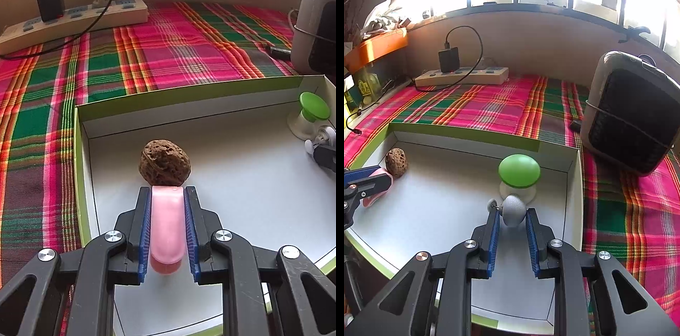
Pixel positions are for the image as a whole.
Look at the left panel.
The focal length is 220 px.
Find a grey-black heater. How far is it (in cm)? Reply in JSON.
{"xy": [330, 28], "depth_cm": 18.0}
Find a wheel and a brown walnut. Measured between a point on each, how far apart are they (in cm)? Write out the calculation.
Wheel: pixel (323, 138), depth: about 15.2 cm
Brown walnut: pixel (165, 163), depth: about 12.5 cm
Difference in the image plane: about 13.5 cm
Depth difference = 15.2 - 12.5 = 2.7 cm
Distance = sqrt(difference in the image plane^2 + depth difference^2) = sqrt(13.5^2 + 2.7^2) = 13.8 cm
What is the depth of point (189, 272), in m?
0.108
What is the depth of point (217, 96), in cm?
16.8
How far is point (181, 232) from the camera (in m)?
0.100
